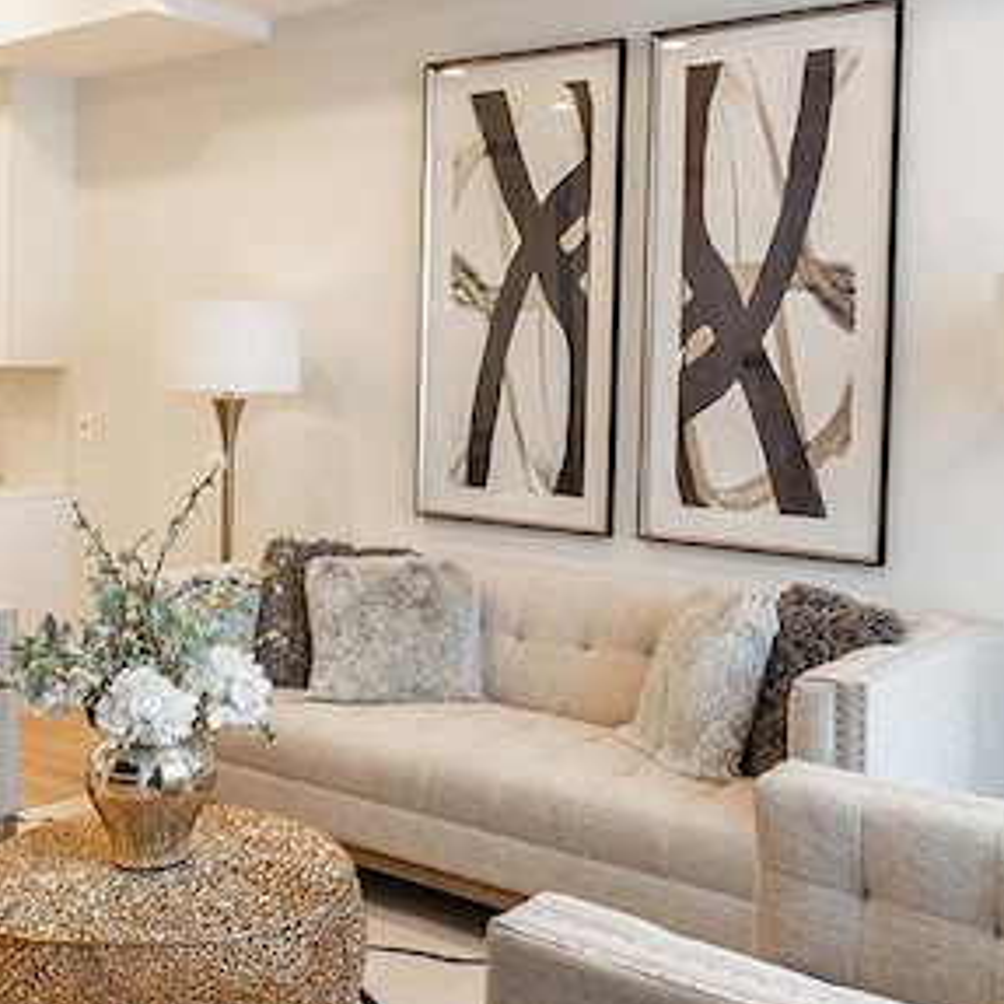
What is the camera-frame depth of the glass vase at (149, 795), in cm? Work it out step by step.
Edges: (149, 745), (149, 872)
True size across the view ≈ 23.5 cm
Apparent size = 872 - 745 = 127 px
Focal length ≈ 1460 px
Depth = focal length × true size / apparent size = 1460 × 23.5 / 127 = 270.2 cm
